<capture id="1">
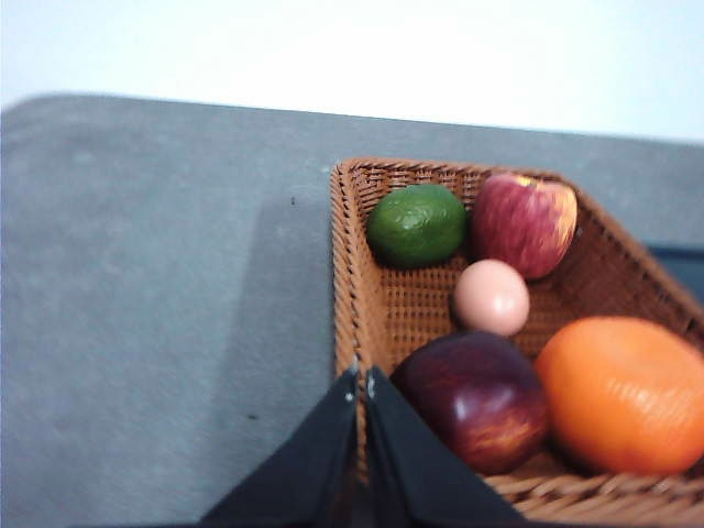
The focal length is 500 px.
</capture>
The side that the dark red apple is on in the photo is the right.
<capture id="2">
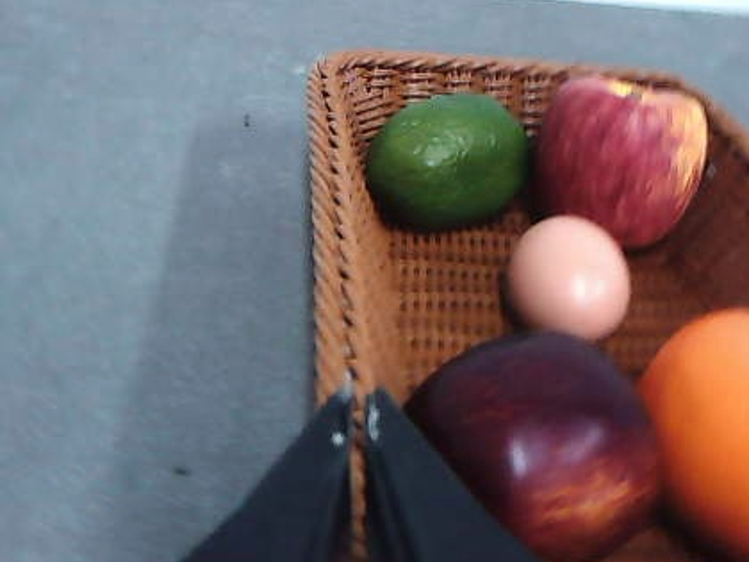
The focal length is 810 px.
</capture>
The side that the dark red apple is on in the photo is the right.
